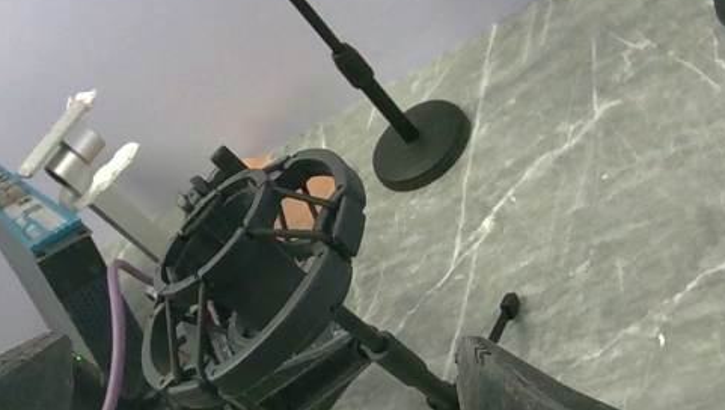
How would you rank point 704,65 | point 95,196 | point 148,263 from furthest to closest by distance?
1. point 148,263
2. point 95,196
3. point 704,65

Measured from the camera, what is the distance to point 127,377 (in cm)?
41.0

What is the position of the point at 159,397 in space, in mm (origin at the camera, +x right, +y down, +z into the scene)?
(-134, 127, 411)

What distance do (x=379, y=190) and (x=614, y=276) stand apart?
0.283 m

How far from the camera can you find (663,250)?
0.488m

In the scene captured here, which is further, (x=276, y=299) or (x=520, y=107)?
(x=520, y=107)

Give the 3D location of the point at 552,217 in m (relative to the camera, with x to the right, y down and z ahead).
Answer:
(0.155, 0.012, 0.562)

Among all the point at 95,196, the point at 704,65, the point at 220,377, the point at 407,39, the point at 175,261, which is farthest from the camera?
the point at 407,39

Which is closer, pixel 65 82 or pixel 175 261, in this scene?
pixel 175 261

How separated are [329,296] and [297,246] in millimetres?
20

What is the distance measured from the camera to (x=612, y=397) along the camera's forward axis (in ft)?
1.463

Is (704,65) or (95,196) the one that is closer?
(704,65)

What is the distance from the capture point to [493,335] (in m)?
0.520

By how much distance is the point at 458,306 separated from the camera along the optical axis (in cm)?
56.3

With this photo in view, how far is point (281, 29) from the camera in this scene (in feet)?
2.529

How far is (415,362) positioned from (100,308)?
244 mm

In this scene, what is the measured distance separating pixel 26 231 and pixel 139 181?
0.493 metres

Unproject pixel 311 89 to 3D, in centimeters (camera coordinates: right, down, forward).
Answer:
(-6.7, -14.3, 83.2)

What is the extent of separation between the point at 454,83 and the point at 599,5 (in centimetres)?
15.6

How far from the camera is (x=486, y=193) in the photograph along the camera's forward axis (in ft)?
2.036

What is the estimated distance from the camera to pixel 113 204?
0.660m

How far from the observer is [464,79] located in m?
0.738
